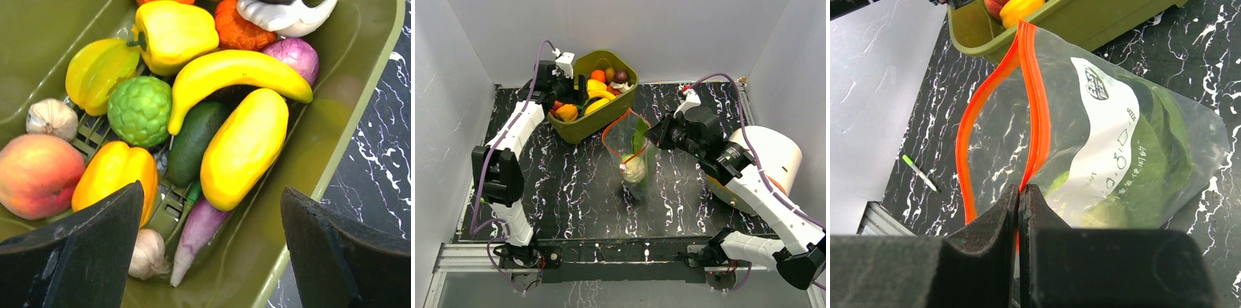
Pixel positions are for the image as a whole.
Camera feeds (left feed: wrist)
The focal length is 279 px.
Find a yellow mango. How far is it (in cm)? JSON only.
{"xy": [245, 147], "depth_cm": 24.4}
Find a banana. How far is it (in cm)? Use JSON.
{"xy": [235, 71], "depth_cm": 25.3}
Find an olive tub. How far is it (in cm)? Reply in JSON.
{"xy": [332, 167], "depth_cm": 19.8}
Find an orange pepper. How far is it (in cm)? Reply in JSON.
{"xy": [114, 174], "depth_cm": 25.4}
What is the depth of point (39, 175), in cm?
23.7
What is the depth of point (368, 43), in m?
0.246
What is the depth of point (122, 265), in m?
0.119
